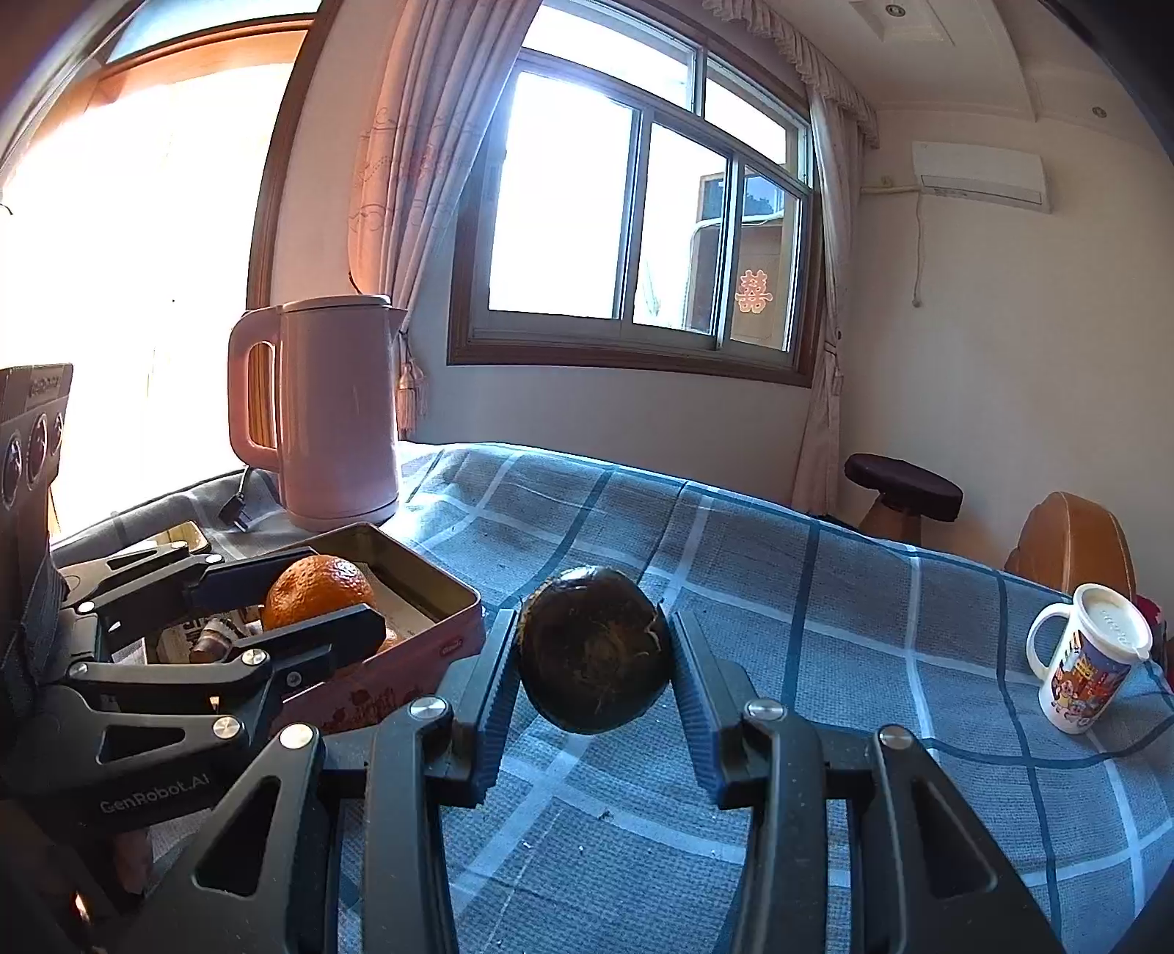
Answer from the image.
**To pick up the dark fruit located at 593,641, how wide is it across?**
Best guess: 0.039 metres.

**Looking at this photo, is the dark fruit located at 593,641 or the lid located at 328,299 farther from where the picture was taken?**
That's the lid.

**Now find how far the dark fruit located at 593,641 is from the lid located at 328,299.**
It's about 0.394 metres.

